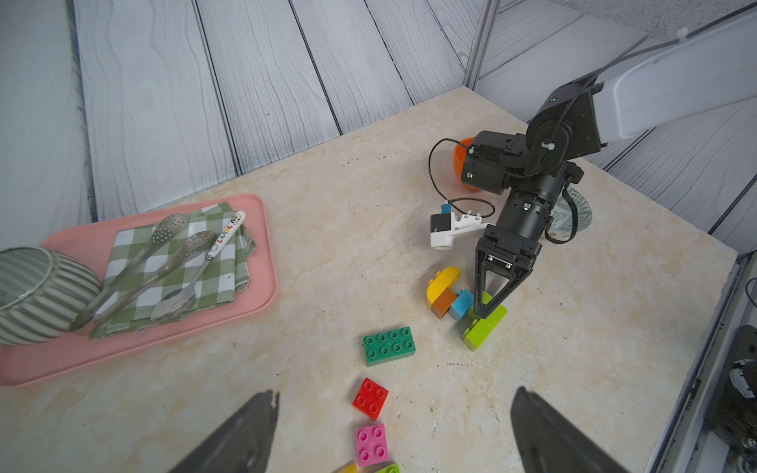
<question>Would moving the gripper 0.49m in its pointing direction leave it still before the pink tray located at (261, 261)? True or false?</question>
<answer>false</answer>
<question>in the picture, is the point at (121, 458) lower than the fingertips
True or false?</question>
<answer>true</answer>
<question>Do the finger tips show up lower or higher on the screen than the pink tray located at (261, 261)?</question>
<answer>lower</answer>
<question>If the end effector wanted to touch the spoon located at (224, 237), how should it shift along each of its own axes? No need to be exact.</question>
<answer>left by 0.24m, down by 0.07m and forward by 0.29m</answer>
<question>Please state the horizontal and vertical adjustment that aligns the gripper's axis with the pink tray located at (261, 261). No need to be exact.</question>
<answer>left by 0.19m and down by 0.10m</answer>
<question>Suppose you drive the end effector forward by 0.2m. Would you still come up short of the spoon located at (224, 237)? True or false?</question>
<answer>true</answer>
